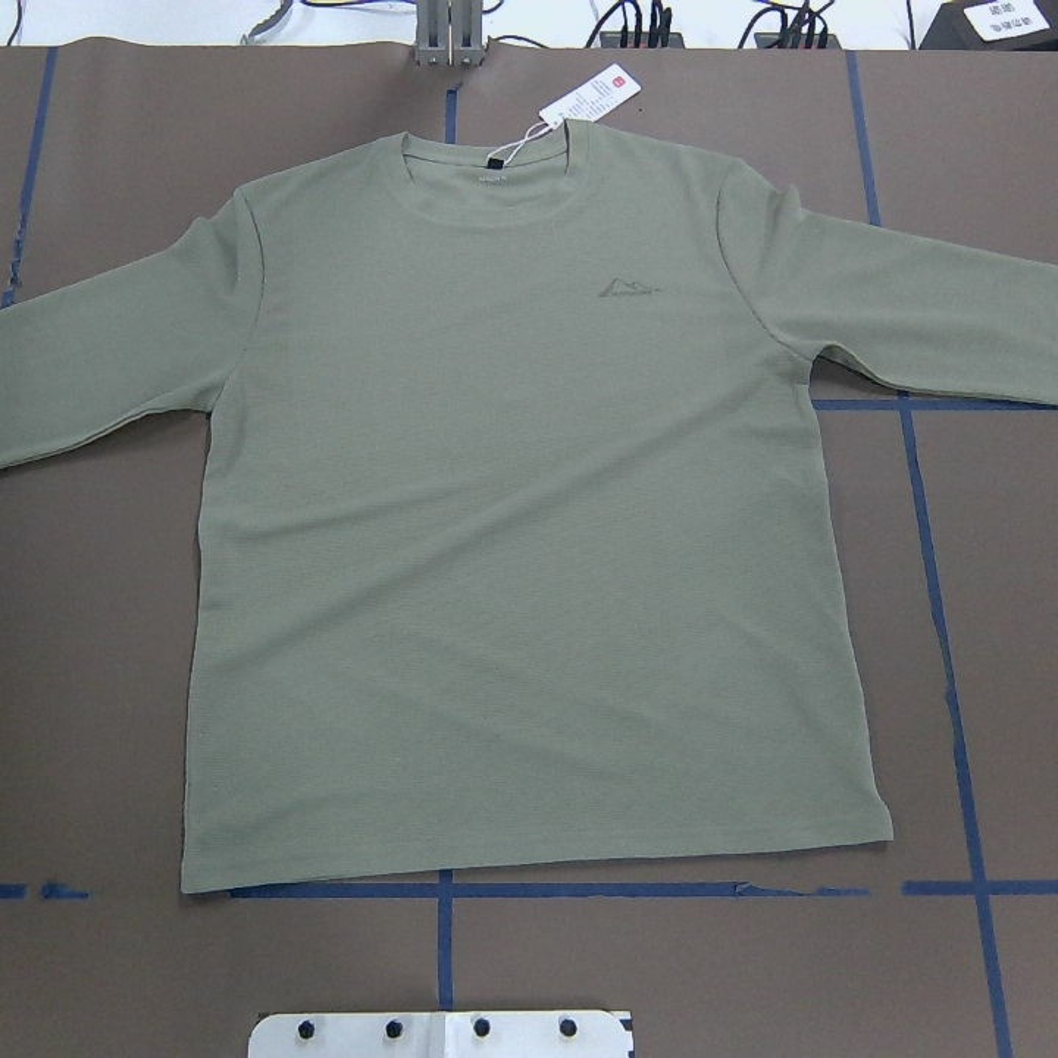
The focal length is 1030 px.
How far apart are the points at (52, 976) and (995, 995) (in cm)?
67.5
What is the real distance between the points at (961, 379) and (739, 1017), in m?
0.564
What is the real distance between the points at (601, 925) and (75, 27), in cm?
112.2
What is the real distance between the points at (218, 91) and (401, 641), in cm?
59.6
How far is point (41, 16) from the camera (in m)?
1.194
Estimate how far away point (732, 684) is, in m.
0.815
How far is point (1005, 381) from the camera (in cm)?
90.6
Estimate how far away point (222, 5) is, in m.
1.205
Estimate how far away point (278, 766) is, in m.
0.789
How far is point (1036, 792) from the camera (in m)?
0.790
